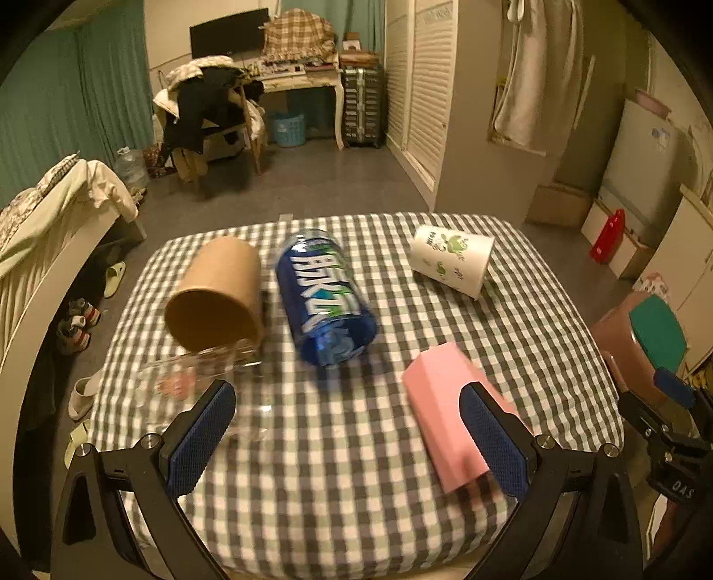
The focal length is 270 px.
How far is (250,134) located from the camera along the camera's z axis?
1451 mm

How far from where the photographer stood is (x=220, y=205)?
148.0 centimetres

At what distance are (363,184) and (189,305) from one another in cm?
158.3

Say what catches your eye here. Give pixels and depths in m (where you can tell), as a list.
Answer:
- clear glass cup (196,393)
- blue cup (325,299): 0.196 m
- checked table (357,500): 0.160 m
- white printed cup (450,258): 0.255 m
- pink cup (446,415): 0.156 m
- brown paper cup (214,294)

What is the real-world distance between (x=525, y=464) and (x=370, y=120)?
7.812ft

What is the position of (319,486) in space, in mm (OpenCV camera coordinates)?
(-19, 130, 166)

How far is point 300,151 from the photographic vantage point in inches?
80.56

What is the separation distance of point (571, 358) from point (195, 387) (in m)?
0.357

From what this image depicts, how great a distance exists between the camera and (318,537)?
141 millimetres

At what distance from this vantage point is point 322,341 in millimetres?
201

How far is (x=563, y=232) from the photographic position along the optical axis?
1334 mm

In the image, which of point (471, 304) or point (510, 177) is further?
point (510, 177)

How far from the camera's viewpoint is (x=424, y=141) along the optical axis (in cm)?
137.9

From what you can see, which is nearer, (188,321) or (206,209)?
(188,321)

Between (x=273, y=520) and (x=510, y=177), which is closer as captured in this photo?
(x=273, y=520)

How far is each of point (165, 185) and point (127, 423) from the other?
2.419 metres

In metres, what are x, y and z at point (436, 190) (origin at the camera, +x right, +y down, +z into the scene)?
(0.440, -0.564, 1.212)

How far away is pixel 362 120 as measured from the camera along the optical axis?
1841 millimetres
